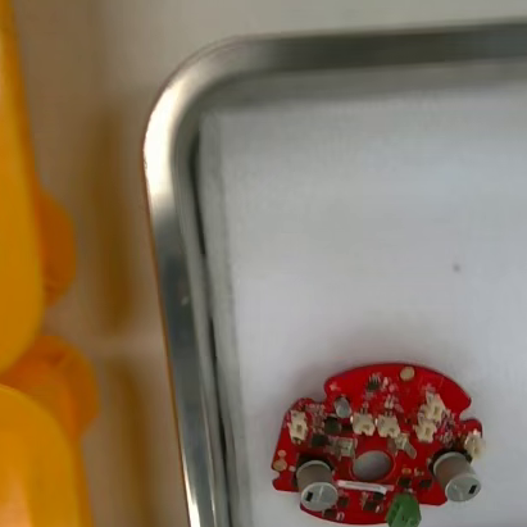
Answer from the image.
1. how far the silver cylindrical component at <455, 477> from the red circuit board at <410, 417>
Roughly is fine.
About 3 cm
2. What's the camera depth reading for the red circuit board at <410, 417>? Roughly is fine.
About 22 cm
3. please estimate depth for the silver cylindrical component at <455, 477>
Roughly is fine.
About 22 cm
